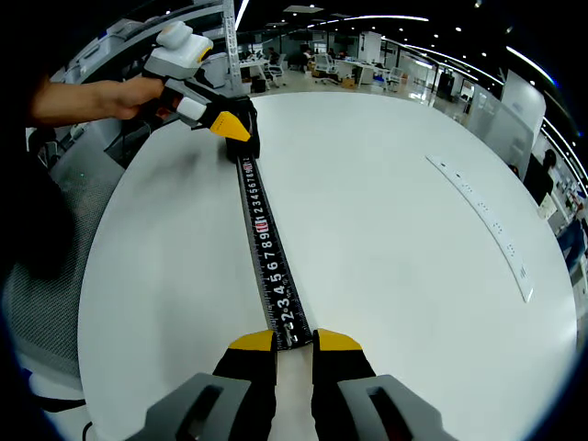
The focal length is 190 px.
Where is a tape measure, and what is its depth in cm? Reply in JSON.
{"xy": [282, 307], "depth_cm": 11.9}
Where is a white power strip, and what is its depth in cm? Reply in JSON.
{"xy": [452, 178], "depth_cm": 23.4}
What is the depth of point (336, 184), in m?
0.214
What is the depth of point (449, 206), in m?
0.197
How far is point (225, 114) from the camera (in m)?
0.188
